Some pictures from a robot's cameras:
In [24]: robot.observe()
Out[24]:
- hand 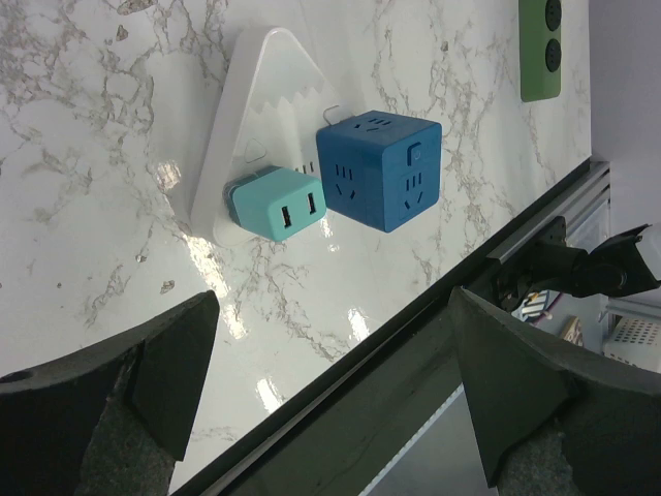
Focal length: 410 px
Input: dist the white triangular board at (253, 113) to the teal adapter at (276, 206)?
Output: 6.4cm
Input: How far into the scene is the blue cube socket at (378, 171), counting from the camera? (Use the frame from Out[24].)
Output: 24.0cm
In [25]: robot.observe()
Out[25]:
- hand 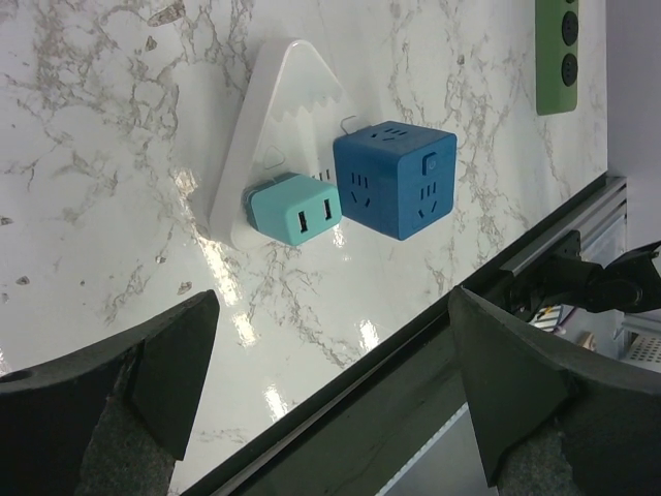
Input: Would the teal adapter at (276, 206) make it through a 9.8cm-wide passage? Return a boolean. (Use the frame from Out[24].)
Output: true
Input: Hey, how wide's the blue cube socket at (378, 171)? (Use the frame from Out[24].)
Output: 8.1cm
